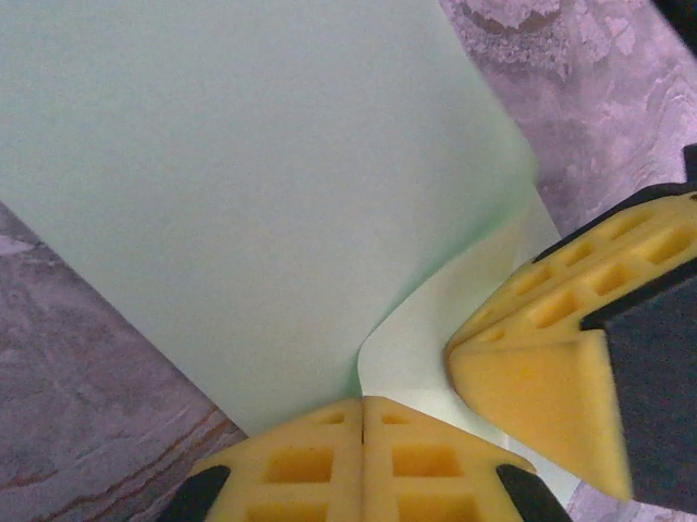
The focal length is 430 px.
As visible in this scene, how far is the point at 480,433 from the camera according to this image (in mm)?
114

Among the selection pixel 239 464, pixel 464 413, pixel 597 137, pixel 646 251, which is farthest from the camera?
pixel 597 137

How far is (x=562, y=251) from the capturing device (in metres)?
0.107

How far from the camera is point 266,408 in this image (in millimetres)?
85

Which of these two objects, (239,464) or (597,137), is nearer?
(239,464)

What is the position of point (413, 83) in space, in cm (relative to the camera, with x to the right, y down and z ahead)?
(1.4, -4.2, 10.0)

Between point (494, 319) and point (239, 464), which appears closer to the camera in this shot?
point (239, 464)

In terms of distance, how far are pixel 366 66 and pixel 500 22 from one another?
1.84 inches

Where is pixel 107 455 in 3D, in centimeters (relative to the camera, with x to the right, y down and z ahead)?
(-4.2, 3.3, 7.1)

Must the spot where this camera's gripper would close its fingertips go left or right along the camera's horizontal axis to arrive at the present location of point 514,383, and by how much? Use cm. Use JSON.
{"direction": "right", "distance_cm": 3.2}

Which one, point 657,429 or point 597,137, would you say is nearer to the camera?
point 657,429

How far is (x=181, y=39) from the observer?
0.075 metres

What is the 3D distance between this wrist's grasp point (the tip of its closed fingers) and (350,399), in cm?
0.9

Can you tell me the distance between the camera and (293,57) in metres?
0.086

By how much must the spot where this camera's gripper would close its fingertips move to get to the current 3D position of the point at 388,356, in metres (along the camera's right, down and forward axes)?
(0.007, -0.013, 0.006)

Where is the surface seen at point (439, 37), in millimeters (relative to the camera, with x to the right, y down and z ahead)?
(21, -55, 104)

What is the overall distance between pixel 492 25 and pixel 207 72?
0.078 meters

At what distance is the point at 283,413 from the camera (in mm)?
87

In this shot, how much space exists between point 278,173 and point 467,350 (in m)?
0.057

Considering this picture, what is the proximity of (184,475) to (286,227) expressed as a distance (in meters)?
0.050

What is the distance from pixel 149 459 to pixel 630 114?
172mm

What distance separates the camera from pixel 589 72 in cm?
13.4

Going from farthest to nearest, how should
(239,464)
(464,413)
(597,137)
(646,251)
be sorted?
1. (597,137)
2. (464,413)
3. (646,251)
4. (239,464)

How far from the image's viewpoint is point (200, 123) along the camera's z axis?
77 millimetres

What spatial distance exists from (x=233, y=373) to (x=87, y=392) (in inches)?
0.95

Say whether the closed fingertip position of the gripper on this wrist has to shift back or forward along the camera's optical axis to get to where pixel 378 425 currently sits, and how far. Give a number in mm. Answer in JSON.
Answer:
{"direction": "back", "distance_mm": 17}

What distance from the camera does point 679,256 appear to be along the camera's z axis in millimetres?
75
